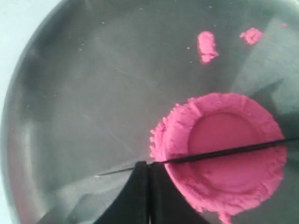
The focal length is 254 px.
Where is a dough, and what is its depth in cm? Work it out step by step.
Pixel: (224, 177)
Opposite edges: (185, 103), (263, 201)
Apparent span = sqrt((263 - 185)^2 + (201 - 103)^2) = 125 px
Real span ≈ 6.8 cm
Depth = focal length * real span / apparent span = 254 * 6.8 / 125 = 13.8 cm
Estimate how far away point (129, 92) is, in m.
0.177
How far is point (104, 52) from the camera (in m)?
0.183
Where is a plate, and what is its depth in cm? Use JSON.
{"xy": [85, 103], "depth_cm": 17.5}
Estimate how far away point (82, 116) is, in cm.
17.4
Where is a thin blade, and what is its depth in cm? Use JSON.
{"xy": [229, 150], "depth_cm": 14.6}
